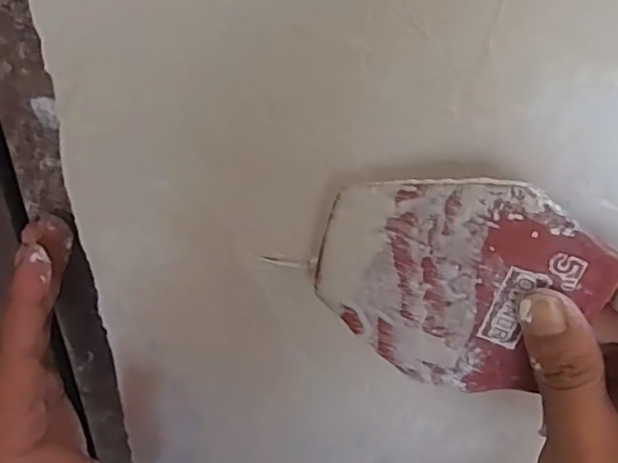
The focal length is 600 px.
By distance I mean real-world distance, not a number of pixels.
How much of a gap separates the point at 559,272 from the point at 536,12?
0.291 ft

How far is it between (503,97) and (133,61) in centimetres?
12.9

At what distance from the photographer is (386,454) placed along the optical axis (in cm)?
34.7

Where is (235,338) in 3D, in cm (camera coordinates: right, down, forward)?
(-3.6, 5.2, 29.3)

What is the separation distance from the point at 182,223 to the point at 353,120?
0.09 meters

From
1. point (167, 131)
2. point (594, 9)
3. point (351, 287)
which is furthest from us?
point (351, 287)

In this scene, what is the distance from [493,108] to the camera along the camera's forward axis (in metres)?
0.21

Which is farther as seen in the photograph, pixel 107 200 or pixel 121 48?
pixel 107 200

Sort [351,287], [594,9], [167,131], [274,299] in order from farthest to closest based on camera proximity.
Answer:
[274,299], [351,287], [167,131], [594,9]

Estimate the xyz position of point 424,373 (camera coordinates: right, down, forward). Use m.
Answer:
(0.049, 0.060, 0.251)

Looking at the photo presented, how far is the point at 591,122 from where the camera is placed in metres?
0.21

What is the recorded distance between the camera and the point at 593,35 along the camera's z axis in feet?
0.64

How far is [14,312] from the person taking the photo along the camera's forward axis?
10.10 inches

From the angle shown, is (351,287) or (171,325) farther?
(171,325)

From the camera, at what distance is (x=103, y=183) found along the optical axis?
0.24m

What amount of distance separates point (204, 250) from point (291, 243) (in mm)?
38

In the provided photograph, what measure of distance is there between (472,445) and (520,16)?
0.775 ft

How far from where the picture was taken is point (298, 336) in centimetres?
28.9

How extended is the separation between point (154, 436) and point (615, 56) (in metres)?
0.30

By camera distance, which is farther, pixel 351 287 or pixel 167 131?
pixel 351 287

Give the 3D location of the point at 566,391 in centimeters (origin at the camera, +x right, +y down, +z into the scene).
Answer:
(8.9, 5.5, 20.0)

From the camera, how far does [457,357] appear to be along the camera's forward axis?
24.1cm

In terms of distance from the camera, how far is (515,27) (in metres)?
0.20
